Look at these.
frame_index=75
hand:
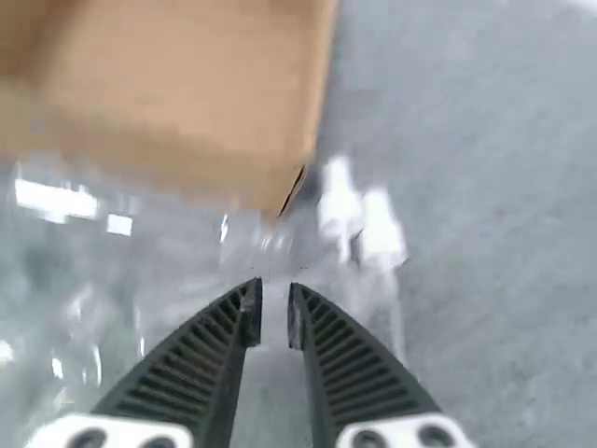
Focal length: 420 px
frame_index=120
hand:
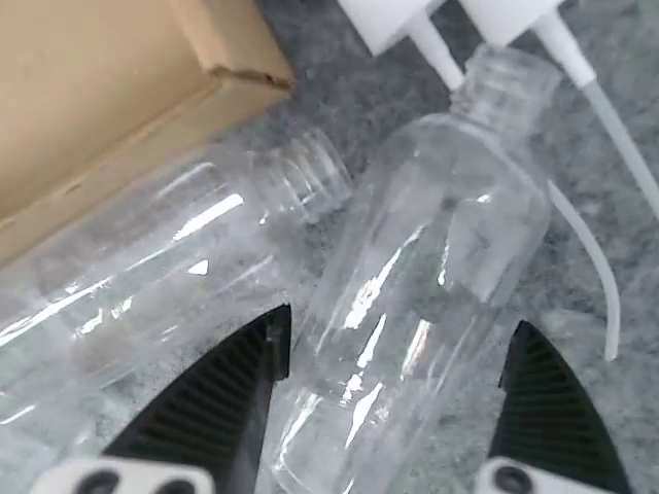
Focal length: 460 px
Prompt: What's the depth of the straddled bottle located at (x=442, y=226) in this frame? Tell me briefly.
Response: About 13.0 cm.

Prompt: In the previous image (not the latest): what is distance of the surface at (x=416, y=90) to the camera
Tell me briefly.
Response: The camera is 28.5 cm from the surface at (x=416, y=90).

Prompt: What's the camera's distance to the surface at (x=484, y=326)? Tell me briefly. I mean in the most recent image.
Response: The surface at (x=484, y=326) sits about 13.8 cm away.

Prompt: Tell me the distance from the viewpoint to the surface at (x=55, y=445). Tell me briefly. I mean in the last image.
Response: Depth: 17.2 cm.

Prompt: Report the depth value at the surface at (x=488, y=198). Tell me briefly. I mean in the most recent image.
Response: The surface at (x=488, y=198) sits about 12.6 cm away.

